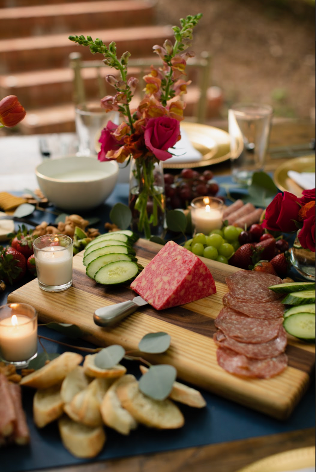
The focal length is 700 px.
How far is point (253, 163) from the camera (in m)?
1.311
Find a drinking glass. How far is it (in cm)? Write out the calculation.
Pixel: (248, 139)
Edge pixels: (243, 183), (252, 103)
Size in the image = √((252 − 243)² + (183 − 103)²) = 81 px
True size ≈ 14.9 cm
Depth = focal length × true size / size in the image = 700 × 14.9 / 81 = 128.8 cm
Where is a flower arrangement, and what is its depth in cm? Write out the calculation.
Pixel: (146, 117)
Edge pixels: (138, 231), (182, 19)
Size in the image = √((182 − 138)² + (231 − 19)²) = 217 px
True size ≈ 30.8 cm
Depth = focal length × true size / size in the image = 700 × 30.8 / 217 = 99.4 cm
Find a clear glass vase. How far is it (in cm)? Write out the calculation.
Pixel: (146, 196)
Edge pixels: (145, 155), (149, 238)
Size in the image = √((149 − 145)² + (238 − 155)²) = 83 px
True size ≈ 13.0 cm
Depth = focal length × true size / size in the image = 700 × 13.0 / 83 = 109.6 cm
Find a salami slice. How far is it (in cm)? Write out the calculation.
Pixel: (255, 348)
Edge pixels: (214, 341), (285, 347)
Size in the image = √((285 − 214)² + (347 − 341)²) = 71 px
True size ≈ 8.6 cm
Depth = focal length × true size / size in the image = 700 × 8.6 / 71 = 84.8 cm
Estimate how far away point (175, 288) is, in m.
0.918
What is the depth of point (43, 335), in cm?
91.2
